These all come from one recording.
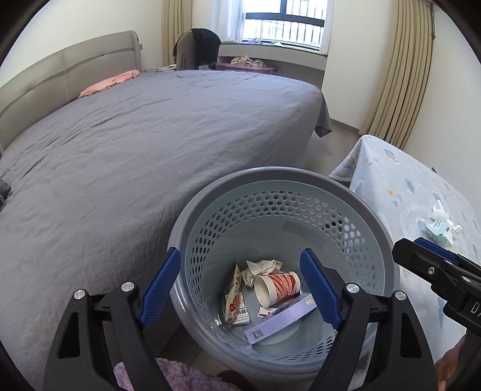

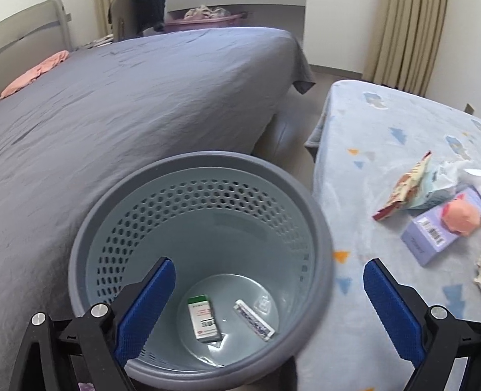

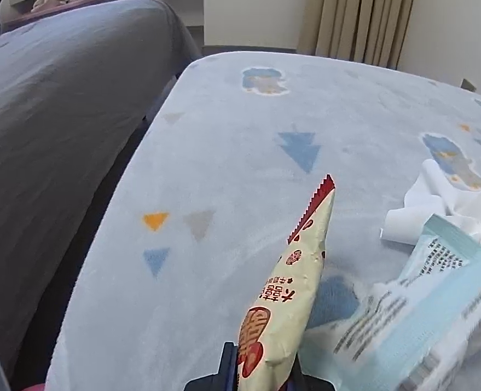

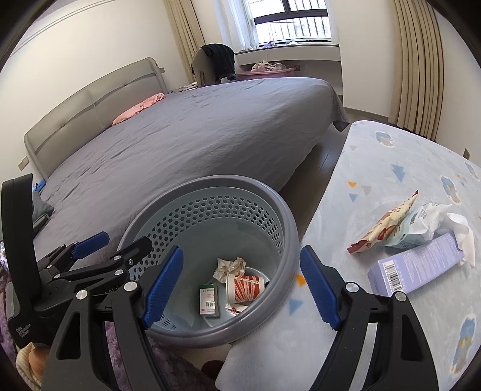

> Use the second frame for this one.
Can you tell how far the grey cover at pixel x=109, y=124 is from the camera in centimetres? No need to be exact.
37
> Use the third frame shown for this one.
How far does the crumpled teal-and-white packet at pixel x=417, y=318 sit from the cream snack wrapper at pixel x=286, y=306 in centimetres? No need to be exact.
5
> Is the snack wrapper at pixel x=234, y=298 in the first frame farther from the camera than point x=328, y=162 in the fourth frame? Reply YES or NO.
NO
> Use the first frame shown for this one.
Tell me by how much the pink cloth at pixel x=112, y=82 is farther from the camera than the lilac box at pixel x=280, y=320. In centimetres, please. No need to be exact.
84
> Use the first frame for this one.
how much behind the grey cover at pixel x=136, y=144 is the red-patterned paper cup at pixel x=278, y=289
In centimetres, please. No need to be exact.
5
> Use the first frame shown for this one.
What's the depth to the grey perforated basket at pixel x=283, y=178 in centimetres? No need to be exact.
27
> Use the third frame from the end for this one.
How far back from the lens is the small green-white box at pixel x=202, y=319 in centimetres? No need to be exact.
38
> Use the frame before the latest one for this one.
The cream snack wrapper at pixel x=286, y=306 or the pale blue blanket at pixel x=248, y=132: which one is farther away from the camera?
pale blue blanket
